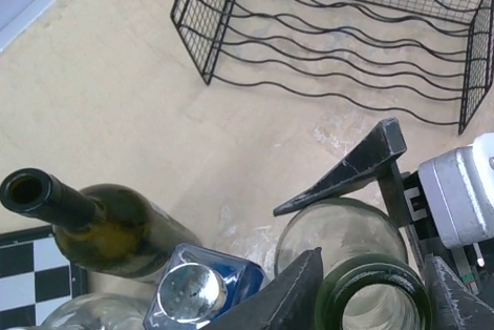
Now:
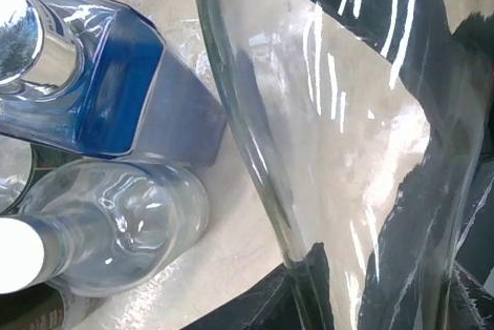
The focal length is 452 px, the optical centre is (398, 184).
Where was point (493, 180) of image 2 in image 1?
out of view
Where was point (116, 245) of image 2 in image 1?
out of view
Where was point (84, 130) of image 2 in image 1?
out of view
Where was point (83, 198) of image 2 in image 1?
out of view
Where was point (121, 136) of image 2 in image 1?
out of view
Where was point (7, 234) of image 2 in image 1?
out of view
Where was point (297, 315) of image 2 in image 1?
on the gripper
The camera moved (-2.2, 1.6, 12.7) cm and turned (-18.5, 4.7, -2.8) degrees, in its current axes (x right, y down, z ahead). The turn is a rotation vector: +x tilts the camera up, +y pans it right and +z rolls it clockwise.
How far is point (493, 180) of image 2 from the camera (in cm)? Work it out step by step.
In image 1: out of view, so can't triangulate
Depth by eye ≈ 49.7 cm
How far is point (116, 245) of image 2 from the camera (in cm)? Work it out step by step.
In image 1: out of view, so can't triangulate
Depth by eye ≈ 26.7 cm
